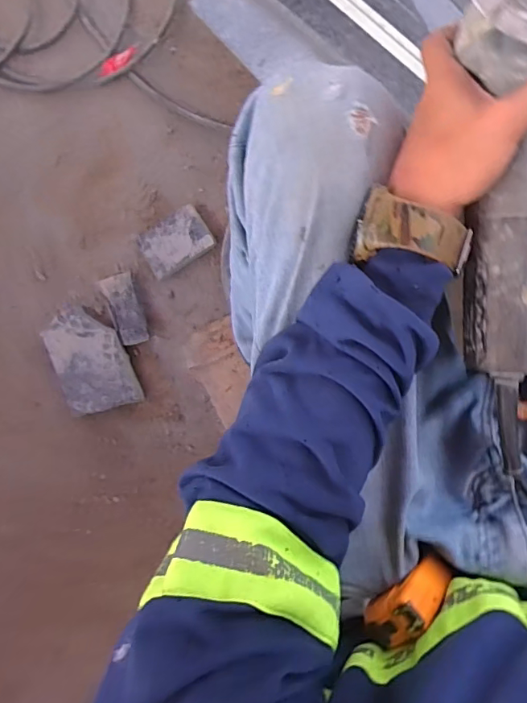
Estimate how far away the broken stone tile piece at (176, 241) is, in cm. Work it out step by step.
Opposite edges: (145, 261), (205, 223)
True size ≈ 11.9 cm
Size in the image = √((205 - 145)² + (261 - 223)²) = 71 px
Focal length ≈ 490 px
Distance from the camera = focal length × true size / size in the image = 490 × 11.9 / 71 = 82.1 cm
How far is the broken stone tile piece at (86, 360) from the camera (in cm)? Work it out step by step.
Opposite edges: (69, 306), (110, 410)
True size ≈ 18.5 cm
Size in the image = √((110 - 69)² + (410 - 306)²) = 112 px
Distance from the camera = focal length × true size / size in the image = 490 × 18.5 / 112 = 80.9 cm
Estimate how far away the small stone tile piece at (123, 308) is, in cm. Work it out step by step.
Opposite edges: (113, 275), (137, 345)
True size ≈ 12.4 cm
Size in the image = √((137 - 113)² + (345 - 275)²) = 74 px
Distance from the camera = focal length × true size / size in the image = 490 × 12.4 / 74 = 82.1 cm
